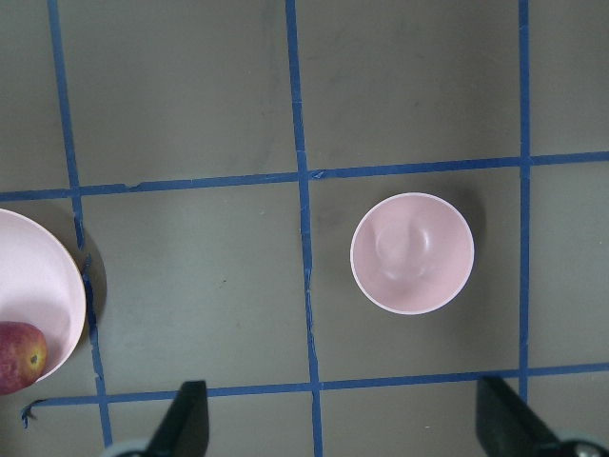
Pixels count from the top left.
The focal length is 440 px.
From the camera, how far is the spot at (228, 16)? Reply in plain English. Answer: From the lens, the spot at (228, 16) is about 44.3 cm away.
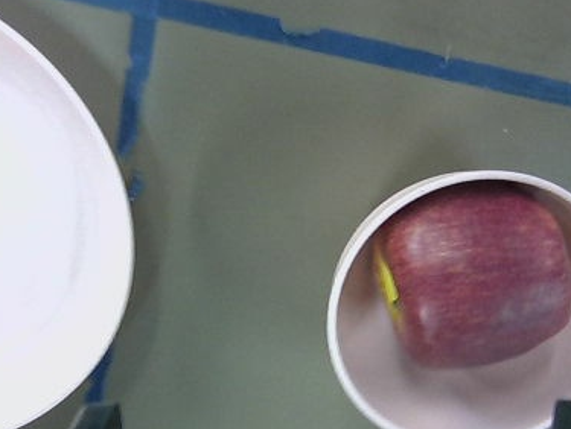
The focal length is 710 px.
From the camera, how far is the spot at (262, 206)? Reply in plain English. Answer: From the lens, the spot at (262, 206) is about 31.5 cm away.
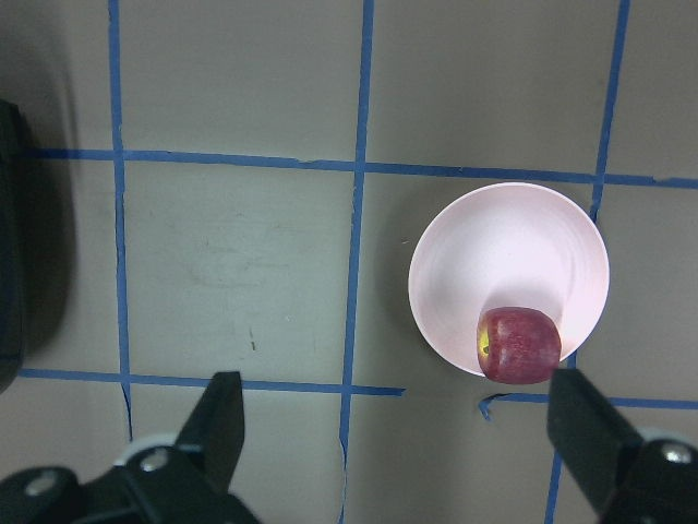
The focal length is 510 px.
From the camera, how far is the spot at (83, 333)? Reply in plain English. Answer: From the lens, the spot at (83, 333) is about 53.4 cm away.
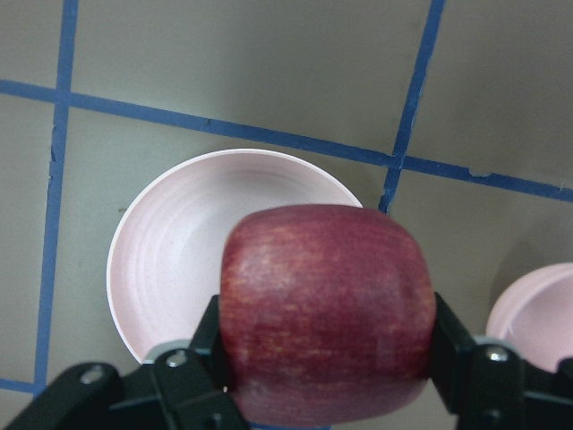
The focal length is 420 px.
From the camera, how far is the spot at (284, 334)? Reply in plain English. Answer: From the lens, the spot at (284, 334) is about 11.7 cm away.
